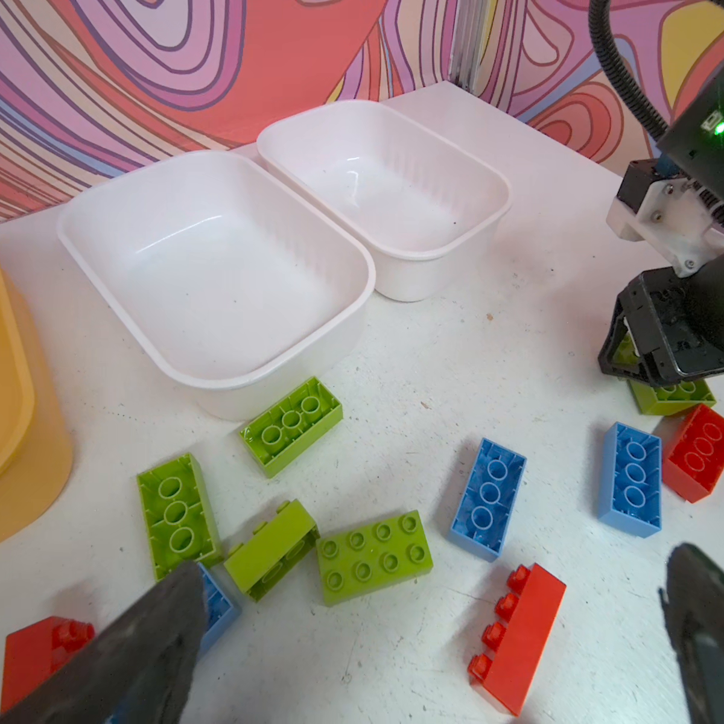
(1) If a robot mixed up left and right and fetched what it thought was the right one of the red lego at pixel [528, 609] and the blue lego at pixel [222, 609] in this image, which would it bring, the red lego at pixel [528, 609] or the blue lego at pixel [222, 609]?
Solution: The blue lego
(2) On which side of the red lego at pixel [528, 609], right or left as the camera sees it, should a brace go so it doesn't tip when the gripper pulls it sideways?
Solution: Left
(3) Which side border of the image, left or right, has less space between it and the blue brick at pixel [479, 526]?
Solution: Right
(4) With a left-right mirroring error, which side of the gripper would the blue brick at pixel [479, 526] show up on in the camera image, right or left?
Solution: Left
(5) Drag the blue lego at pixel [222, 609] horizontally toward the nearest side edge of the frame. Which of its sides is at the front, left or right?
Solution: Left
